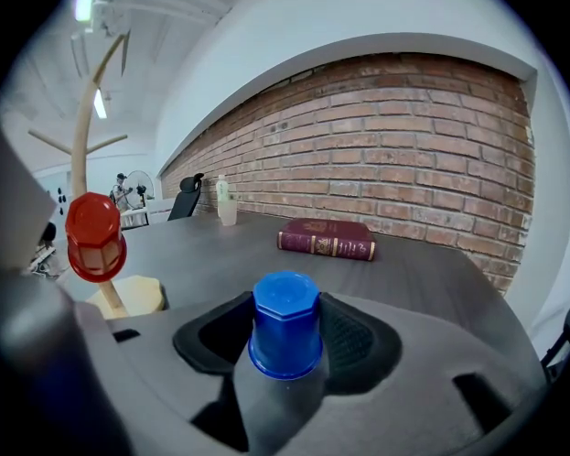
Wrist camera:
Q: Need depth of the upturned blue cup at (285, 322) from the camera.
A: That's 0.077 metres.
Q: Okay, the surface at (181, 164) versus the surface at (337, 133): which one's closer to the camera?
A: Pretty sure it's the surface at (337, 133).
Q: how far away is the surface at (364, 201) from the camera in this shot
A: That's 0.447 metres.
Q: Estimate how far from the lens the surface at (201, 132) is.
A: About 0.959 metres from the camera.
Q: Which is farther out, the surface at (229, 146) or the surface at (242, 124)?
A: The more distant is the surface at (229, 146).
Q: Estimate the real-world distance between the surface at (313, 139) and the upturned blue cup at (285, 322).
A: Roughly 0.609 metres.
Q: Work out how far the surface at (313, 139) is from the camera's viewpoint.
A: About 0.500 metres from the camera.
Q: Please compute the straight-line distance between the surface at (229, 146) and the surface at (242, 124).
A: Best guess: 0.191 metres.
